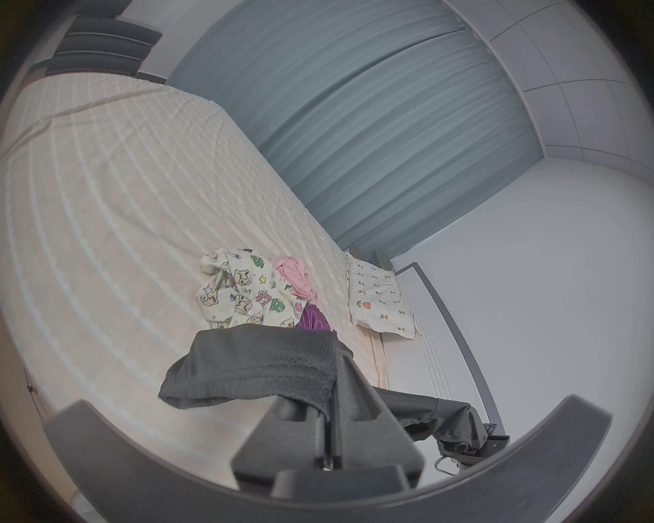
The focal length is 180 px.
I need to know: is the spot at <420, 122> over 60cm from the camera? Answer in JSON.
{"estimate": true}
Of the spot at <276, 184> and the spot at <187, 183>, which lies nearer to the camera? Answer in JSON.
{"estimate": "spot at <187, 183>"}
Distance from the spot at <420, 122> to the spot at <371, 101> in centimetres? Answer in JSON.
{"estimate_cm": 44.7}
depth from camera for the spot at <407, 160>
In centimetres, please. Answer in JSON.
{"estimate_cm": 129.7}
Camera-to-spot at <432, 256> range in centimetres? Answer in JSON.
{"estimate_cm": 133.0}
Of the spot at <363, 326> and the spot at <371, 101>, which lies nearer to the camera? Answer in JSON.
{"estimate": "spot at <363, 326>"}
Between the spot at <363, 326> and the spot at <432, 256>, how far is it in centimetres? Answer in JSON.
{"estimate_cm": 90.5}
